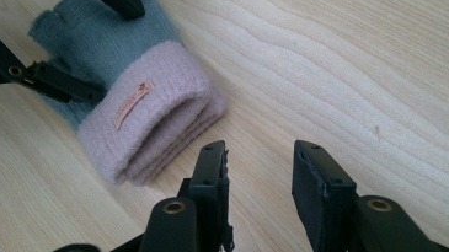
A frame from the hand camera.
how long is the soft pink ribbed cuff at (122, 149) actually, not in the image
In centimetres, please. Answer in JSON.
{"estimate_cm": 8.1}
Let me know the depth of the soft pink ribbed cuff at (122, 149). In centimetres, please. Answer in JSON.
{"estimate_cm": 14.4}
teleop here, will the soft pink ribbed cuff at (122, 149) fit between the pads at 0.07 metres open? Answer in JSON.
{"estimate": true}
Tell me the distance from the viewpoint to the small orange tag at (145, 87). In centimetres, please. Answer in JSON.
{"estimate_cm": 14.8}
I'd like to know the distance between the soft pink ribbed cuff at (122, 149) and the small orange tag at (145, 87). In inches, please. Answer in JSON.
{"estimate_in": 1.4}
